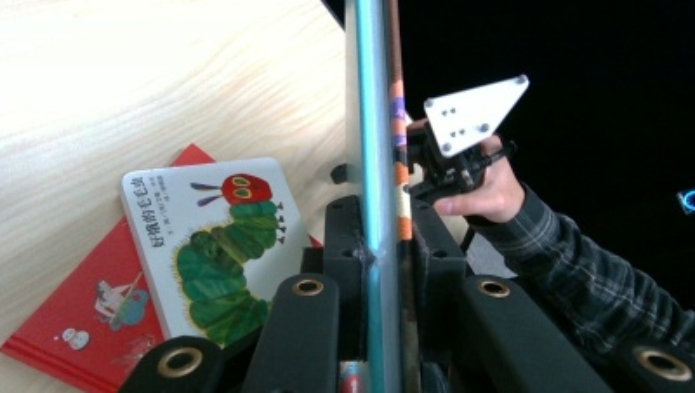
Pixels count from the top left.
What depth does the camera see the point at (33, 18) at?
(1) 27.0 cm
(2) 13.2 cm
1
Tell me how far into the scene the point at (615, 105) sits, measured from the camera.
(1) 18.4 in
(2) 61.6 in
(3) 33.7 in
3
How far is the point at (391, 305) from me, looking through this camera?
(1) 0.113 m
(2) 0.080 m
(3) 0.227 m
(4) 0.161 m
2
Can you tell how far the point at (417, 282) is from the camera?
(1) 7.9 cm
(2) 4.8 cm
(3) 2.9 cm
1
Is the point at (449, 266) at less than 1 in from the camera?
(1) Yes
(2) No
2
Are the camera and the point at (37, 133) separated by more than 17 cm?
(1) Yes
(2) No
1
